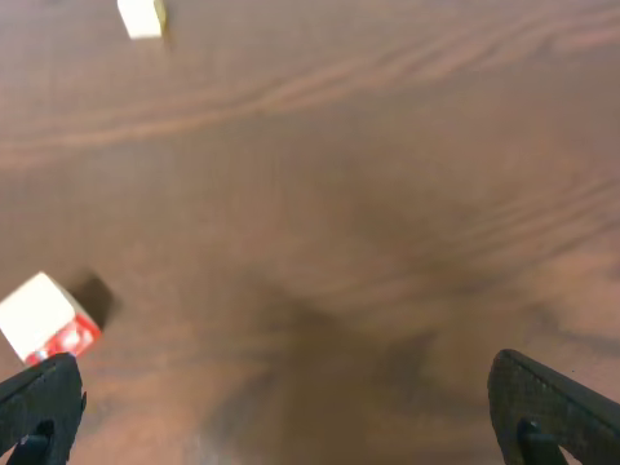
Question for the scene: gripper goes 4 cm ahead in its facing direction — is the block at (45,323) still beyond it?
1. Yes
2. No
1.
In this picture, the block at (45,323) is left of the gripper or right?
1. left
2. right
1.
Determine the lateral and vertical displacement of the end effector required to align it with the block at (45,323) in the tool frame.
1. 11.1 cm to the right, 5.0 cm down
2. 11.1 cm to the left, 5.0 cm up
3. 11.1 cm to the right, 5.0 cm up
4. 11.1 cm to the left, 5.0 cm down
4.
